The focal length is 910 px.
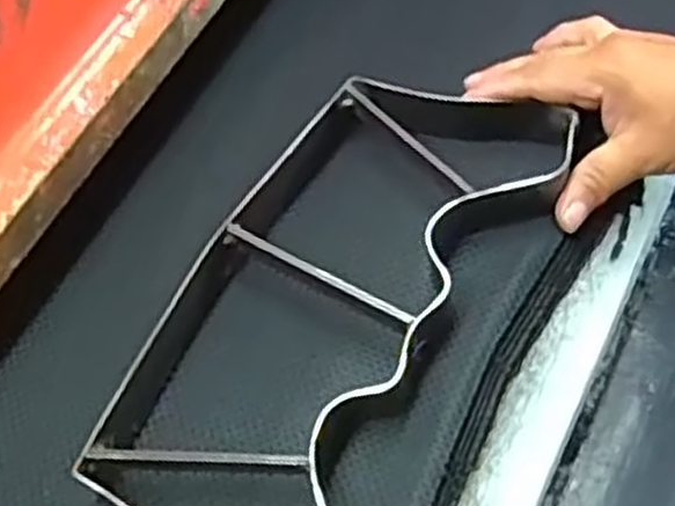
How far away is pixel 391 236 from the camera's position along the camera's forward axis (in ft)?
1.56

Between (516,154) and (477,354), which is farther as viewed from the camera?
(516,154)

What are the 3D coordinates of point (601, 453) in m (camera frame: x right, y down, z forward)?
(0.135, 0.103, 0.454)

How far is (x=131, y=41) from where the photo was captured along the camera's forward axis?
19.33 inches

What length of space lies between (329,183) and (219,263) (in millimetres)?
78

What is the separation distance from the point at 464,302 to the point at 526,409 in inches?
2.41

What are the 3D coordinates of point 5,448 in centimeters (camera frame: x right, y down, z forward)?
(-15.9, 9.5, 45.9)

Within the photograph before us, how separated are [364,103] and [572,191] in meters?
0.12

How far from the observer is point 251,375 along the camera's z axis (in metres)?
0.45

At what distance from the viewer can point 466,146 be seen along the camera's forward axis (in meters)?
0.50

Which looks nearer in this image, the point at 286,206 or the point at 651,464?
the point at 651,464

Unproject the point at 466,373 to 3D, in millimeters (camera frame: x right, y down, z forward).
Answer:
(61, 57, 428)

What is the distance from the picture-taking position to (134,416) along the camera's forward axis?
443mm

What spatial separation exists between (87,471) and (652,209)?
313 millimetres

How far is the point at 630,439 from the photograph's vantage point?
1.488 feet

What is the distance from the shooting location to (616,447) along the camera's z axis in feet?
1.49

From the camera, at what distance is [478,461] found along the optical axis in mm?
431

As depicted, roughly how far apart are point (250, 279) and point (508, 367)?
0.14 m

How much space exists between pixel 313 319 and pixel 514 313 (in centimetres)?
10.1

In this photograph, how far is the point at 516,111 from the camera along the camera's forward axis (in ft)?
1.56

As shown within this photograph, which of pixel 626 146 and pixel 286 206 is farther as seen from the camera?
pixel 286 206
